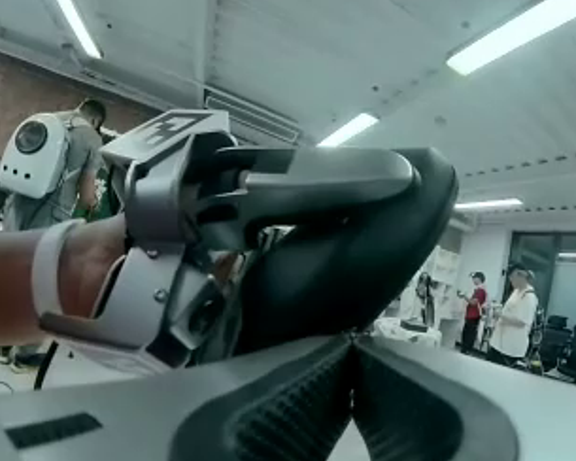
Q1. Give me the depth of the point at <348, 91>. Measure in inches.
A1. 106.1 in.

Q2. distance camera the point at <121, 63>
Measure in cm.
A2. 342.5 cm.

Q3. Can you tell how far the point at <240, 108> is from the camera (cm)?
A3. 353.8 cm.

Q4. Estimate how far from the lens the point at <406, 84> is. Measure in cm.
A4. 220.9 cm.

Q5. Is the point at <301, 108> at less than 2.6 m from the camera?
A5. Nope.

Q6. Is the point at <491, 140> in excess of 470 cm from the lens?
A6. Nope.

